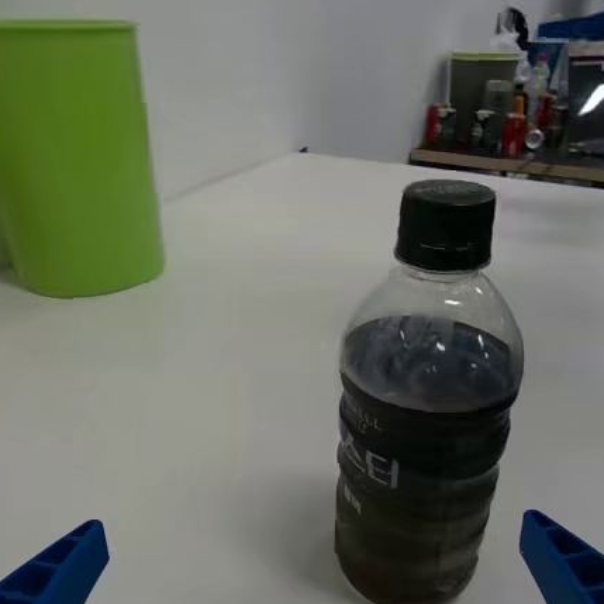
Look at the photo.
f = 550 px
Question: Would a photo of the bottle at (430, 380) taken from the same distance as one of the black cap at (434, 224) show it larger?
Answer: Yes.

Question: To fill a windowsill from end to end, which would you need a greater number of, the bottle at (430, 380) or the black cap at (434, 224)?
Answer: The black cap.

